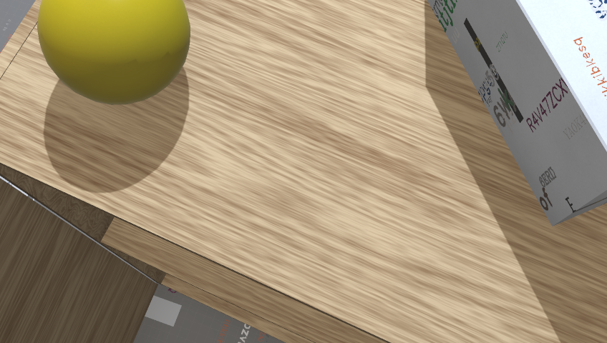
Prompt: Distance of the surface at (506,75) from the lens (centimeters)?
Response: Around 29.2 cm

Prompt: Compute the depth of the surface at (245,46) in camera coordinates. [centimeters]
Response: Around 33.8 cm

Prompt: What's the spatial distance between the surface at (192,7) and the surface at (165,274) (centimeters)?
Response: Around 47.5 cm

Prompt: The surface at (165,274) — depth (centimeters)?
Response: Around 76.3 cm

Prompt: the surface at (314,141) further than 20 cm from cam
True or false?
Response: True

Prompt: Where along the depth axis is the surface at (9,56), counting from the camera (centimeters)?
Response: Around 33.7 cm

